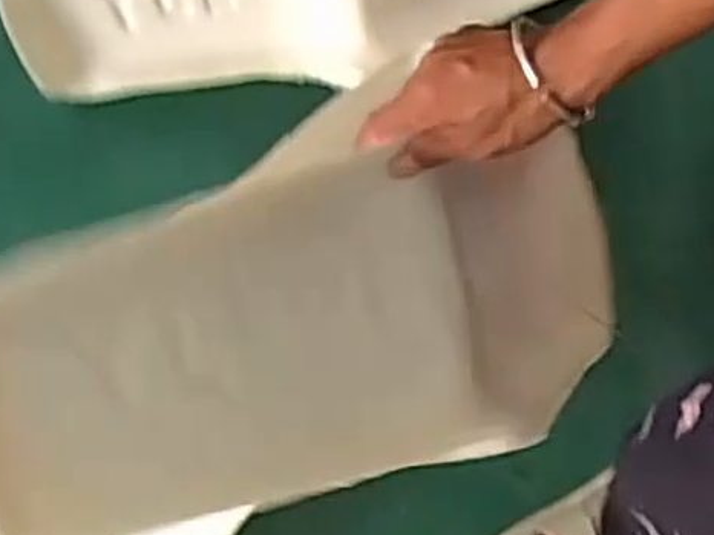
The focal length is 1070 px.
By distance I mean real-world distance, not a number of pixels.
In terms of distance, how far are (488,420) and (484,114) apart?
17.5 cm

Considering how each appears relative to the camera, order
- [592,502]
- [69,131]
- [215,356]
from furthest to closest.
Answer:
[69,131] → [592,502] → [215,356]

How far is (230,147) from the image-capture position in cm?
96.8

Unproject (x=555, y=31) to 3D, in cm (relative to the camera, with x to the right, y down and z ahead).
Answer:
(9.7, -11.5, 51.9)

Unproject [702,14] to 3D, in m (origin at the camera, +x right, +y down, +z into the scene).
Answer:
(0.157, -0.115, 0.480)

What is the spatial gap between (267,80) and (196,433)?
1.756ft

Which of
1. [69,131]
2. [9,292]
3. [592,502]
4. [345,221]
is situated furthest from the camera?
[69,131]

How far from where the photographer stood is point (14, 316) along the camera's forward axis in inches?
17.37

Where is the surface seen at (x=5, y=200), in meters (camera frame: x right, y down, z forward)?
(-0.314, -0.060, 0.962)

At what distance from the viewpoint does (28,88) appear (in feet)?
3.150

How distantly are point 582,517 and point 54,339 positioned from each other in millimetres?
509

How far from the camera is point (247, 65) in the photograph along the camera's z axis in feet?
3.173

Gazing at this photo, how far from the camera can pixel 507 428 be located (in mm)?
599

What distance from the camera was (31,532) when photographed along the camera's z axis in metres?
0.432

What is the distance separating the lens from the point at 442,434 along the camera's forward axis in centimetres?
58.1

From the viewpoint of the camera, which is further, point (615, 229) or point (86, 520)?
point (615, 229)

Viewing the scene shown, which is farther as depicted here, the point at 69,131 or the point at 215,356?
the point at 69,131

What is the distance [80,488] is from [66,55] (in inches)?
22.93

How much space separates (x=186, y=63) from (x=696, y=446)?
2.108 feet

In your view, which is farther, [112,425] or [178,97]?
[178,97]

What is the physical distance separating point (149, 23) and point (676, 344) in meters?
0.550

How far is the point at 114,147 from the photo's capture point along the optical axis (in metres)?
0.965

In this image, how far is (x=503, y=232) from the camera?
28.18 inches
